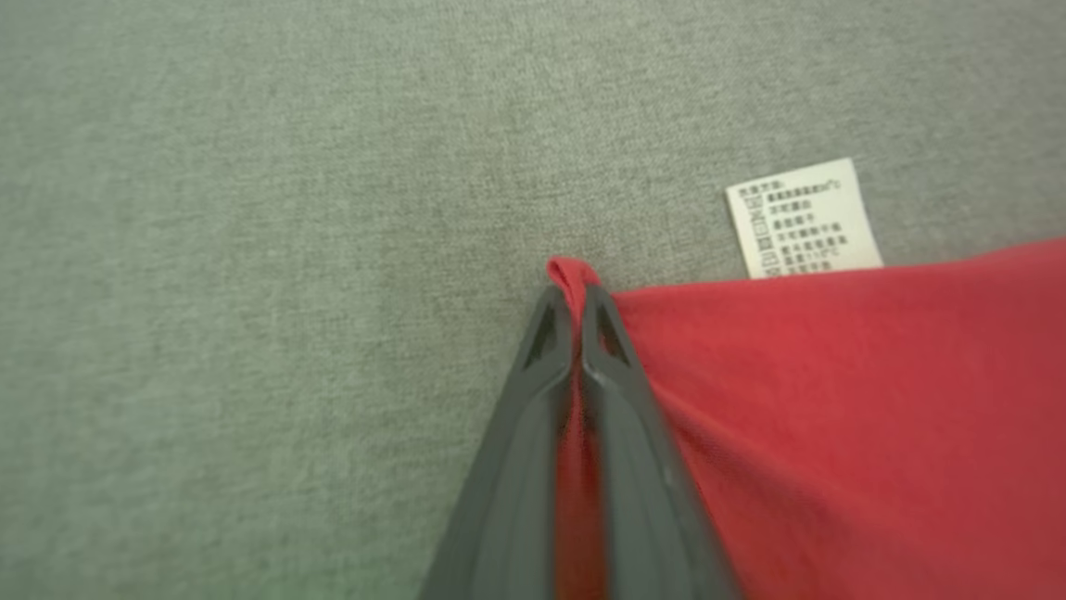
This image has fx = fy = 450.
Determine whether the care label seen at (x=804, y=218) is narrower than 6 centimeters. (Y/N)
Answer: Y.
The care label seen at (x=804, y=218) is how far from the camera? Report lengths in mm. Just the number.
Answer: 98
